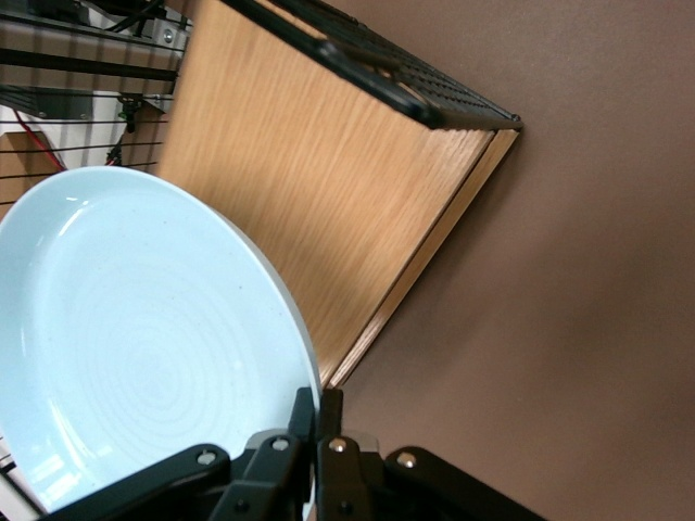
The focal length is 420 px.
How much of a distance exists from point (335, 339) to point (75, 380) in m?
0.133

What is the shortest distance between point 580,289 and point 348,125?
0.767 feet

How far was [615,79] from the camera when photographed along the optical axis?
273 mm

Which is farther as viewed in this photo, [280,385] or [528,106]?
[528,106]

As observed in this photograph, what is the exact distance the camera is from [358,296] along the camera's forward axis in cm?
21.2

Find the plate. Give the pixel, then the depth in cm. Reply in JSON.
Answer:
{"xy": [140, 337], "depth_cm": 18.9}

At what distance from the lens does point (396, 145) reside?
184 millimetres

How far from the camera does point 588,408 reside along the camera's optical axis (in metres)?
0.342

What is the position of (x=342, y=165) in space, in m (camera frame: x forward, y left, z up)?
(0.197, 0.004, 0.045)

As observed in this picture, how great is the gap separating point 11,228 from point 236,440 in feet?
0.429

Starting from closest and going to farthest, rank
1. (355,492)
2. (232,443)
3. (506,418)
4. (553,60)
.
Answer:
1. (355,492)
2. (232,443)
3. (553,60)
4. (506,418)

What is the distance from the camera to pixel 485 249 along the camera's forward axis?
34.1 centimetres

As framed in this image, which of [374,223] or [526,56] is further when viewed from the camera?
[526,56]

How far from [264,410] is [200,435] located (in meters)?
0.042

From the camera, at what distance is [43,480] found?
0.202 m

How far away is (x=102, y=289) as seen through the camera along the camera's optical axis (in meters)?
0.190

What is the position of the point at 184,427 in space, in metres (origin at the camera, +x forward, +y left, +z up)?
(0.193, 0.077, -0.076)

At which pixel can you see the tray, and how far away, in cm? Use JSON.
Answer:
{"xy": [315, 183], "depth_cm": 20.5}

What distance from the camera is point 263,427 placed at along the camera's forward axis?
0.567ft
